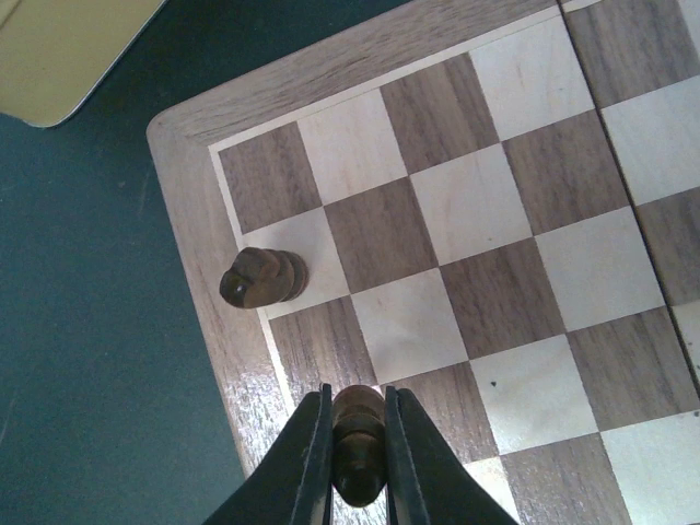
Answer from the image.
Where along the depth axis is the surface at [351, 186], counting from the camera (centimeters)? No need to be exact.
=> Around 14 centimeters.
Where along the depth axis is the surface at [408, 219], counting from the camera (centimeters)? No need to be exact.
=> Around 14 centimeters.
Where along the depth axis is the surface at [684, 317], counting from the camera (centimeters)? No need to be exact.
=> Around 12 centimeters.
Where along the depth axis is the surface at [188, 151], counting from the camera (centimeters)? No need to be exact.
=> Around 15 centimeters.
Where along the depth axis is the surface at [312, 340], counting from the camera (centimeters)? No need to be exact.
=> Around 14 centimeters.
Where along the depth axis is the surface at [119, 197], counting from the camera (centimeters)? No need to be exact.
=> Around 18 centimeters.
